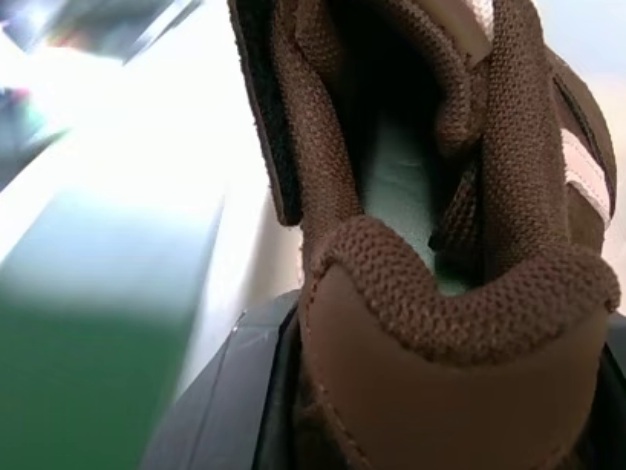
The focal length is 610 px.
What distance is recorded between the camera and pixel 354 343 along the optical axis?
2.43 inches

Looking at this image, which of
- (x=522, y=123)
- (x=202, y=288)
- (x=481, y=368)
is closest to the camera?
(x=481, y=368)

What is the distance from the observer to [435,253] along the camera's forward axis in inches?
3.38

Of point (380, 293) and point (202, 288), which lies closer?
point (380, 293)

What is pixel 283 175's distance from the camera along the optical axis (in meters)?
0.09

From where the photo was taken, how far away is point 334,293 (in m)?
0.06

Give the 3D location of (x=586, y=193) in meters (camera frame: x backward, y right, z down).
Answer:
(-0.109, 0.051, -0.008)

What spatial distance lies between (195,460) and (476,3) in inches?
2.71

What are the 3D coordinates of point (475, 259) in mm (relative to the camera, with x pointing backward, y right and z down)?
(-83, 23, 3)

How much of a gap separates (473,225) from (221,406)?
4.2 centimetres

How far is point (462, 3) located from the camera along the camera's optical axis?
83 mm

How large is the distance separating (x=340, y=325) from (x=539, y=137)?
40 millimetres

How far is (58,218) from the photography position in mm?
262

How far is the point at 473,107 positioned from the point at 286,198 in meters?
0.03

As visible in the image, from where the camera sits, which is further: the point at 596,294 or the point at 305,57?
the point at 305,57

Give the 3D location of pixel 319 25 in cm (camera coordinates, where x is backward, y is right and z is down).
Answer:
(-8.6, 0.1, -2.9)

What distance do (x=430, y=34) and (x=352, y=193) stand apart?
0.02 m

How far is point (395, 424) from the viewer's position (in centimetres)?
6.2

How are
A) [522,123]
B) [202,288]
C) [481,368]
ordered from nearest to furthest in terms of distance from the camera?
1. [481,368]
2. [522,123]
3. [202,288]

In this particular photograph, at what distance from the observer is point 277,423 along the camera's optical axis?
0.220 feet

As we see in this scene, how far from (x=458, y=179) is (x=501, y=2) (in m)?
0.03

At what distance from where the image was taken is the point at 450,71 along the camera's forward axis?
0.269 ft

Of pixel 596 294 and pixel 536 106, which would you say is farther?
pixel 536 106
